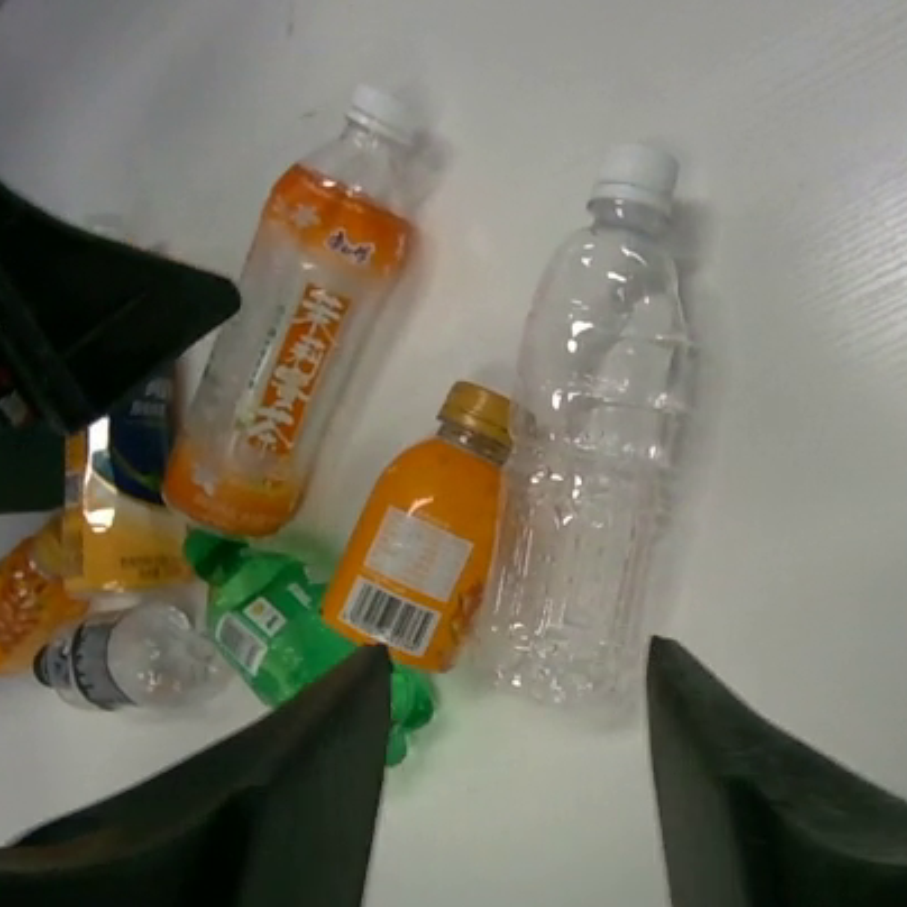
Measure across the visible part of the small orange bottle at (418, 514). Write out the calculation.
Actual size ≈ 5.5 cm
Edges: (372, 494), (493, 547)
Size in pixels = sqrt((493 - 372)^2 + (547 - 494)^2) = 132 px
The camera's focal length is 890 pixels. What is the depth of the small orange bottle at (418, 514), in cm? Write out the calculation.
Depth = focal length * actual size / size in pixels = 890 * 5.5 / 132 = 37.1 cm
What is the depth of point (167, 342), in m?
0.31
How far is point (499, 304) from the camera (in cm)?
40.5
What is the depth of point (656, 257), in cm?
33.1
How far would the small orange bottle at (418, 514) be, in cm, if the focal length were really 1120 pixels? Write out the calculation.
Depth = focal length * actual size / size in pixels = 1120 * 5.5 / 132 = 46.7 cm
